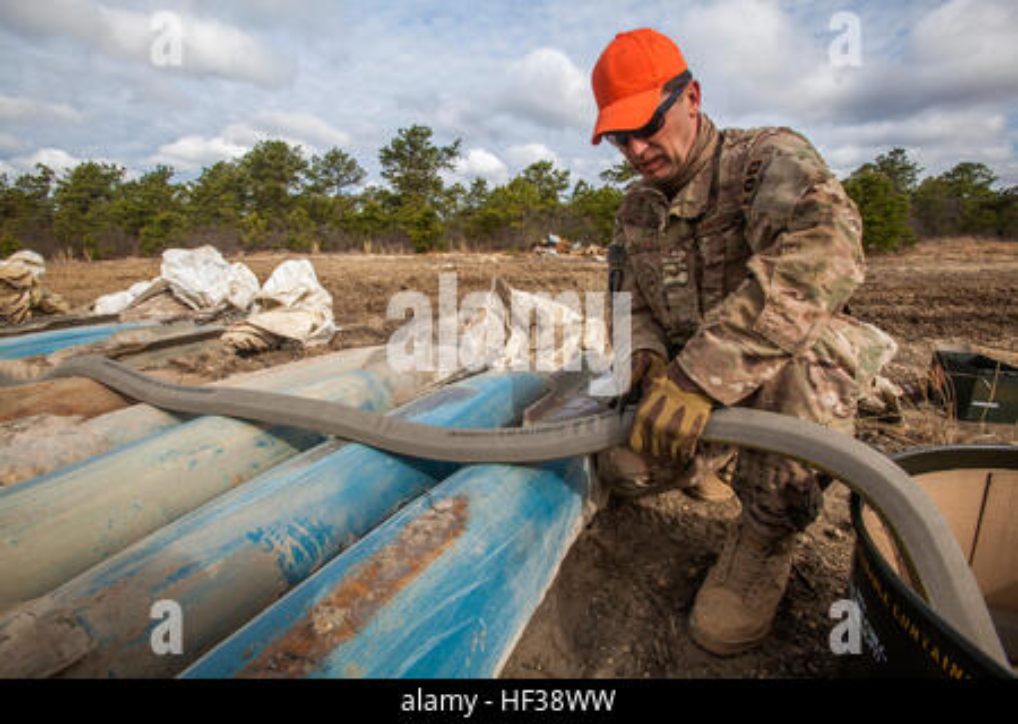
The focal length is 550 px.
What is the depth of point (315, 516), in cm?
107.1
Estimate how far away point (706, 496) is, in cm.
166.5
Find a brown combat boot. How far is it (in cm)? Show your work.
Pixel: (743, 591)
Opposite edges: (711, 652), (770, 537)
Apparent span = sqrt((770 - 711)^2 + (652 - 537)^2) = 129 px
Physical span ≈ 27.6 cm
Depth = focal length * physical span / apparent span = 550 * 27.6 / 129 = 117.7 cm
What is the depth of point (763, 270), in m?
1.075
